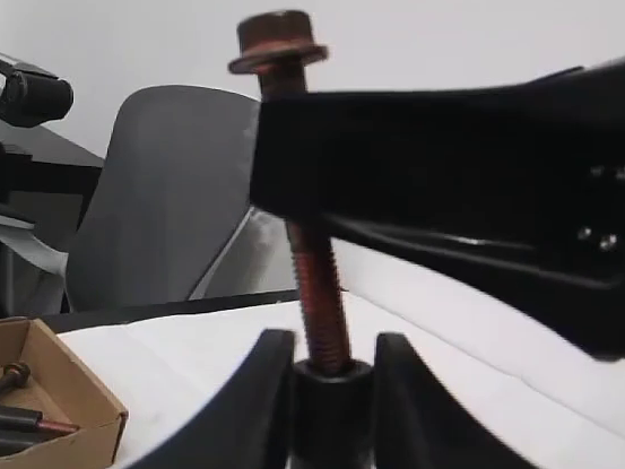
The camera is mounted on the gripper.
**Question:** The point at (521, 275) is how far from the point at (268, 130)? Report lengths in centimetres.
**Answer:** Approx. 4.9 centimetres.

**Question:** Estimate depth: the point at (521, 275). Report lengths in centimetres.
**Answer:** Approx. 9.1 centimetres.

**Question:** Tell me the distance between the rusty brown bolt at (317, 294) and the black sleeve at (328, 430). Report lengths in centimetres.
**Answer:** Approx. 2.5 centimetres.

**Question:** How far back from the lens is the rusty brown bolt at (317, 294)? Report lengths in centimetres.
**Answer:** Approx. 10.9 centimetres.

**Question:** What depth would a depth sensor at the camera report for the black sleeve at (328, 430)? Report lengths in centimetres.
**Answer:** Approx. 10.4 centimetres.

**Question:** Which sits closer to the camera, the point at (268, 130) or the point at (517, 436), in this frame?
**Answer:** The point at (268, 130).

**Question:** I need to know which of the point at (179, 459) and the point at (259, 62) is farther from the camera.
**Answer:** The point at (259, 62).

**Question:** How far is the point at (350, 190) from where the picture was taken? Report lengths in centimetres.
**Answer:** Approx. 9.7 centimetres.

